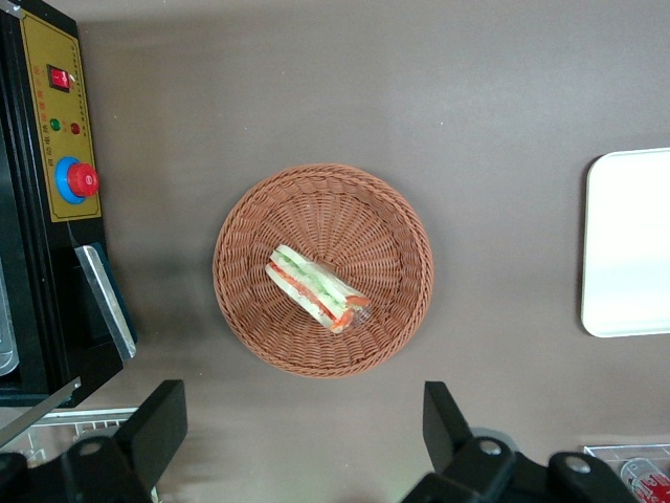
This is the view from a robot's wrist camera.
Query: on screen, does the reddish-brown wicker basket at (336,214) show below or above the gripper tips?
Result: The reddish-brown wicker basket at (336,214) appears above the gripper tips in the picture.
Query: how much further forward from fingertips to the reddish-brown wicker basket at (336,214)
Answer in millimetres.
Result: Something like 412 millimetres.
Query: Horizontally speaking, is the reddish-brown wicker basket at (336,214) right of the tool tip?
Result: yes
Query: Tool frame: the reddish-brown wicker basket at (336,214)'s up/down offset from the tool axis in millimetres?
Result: I'd say 44 millimetres up.
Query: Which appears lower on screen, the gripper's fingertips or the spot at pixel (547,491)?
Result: The spot at pixel (547,491) is lower in the image.
